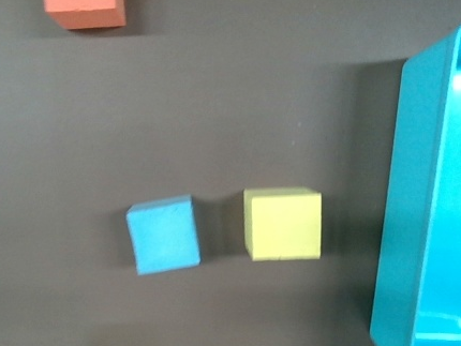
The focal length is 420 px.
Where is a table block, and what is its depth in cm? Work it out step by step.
Pixel: (163, 231)
Edge pixels: (132, 240), (197, 229)
Span in pixels = √((197 - 132)² + (240 - 229)²) = 66 px
Actual span ≈ 6.1 cm
Distance from the camera = focal length · actual span / span in pixels = 420 · 6.1 / 66 = 38.8 cm
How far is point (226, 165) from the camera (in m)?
0.43
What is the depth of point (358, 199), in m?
0.44
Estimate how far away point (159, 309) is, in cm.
46.9
